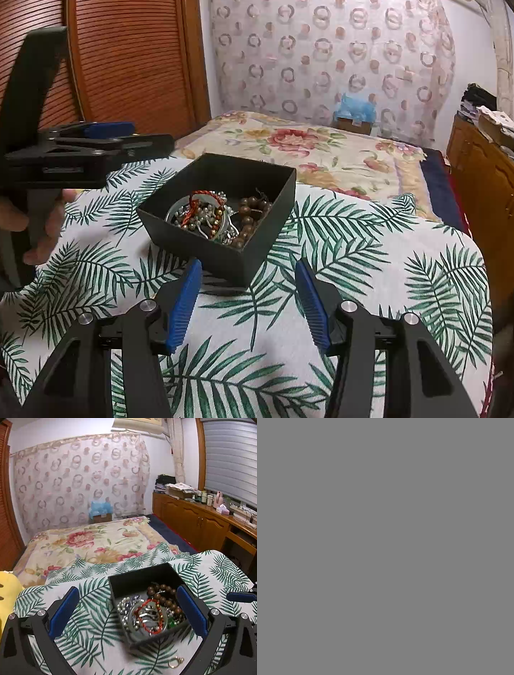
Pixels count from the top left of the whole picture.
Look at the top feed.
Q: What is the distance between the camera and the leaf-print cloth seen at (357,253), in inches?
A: 8.3 in
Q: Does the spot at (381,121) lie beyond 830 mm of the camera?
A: Yes
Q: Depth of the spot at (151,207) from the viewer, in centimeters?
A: 21.9 cm
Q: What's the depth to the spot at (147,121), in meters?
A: 0.989 m
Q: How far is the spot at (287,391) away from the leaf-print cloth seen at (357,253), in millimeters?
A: 150 mm
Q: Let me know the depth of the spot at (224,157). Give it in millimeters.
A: 272 mm
